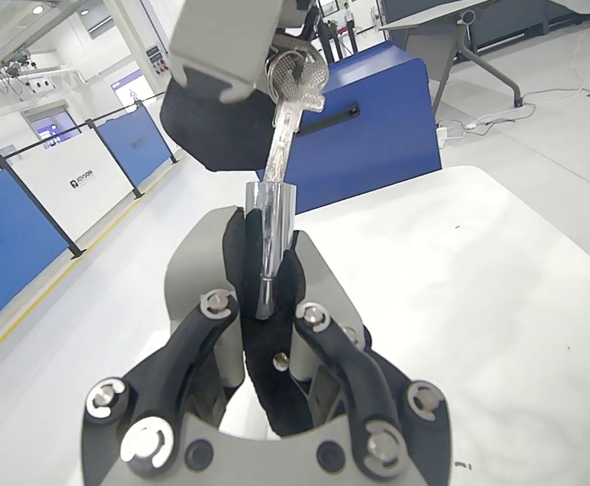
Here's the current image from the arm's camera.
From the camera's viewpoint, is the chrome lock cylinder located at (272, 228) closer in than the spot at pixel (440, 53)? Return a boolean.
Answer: true
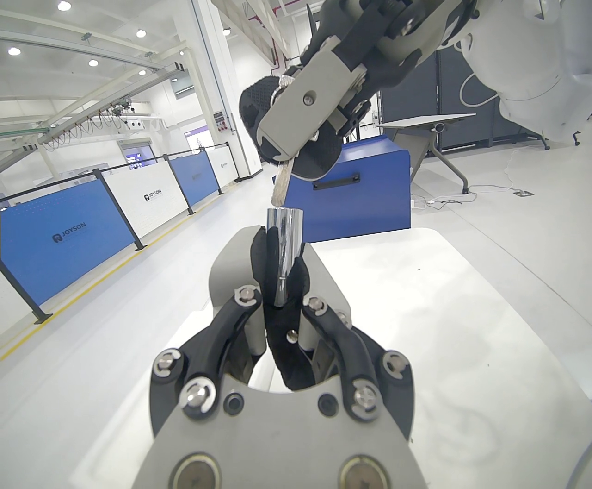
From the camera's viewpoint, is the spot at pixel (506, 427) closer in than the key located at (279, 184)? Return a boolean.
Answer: false
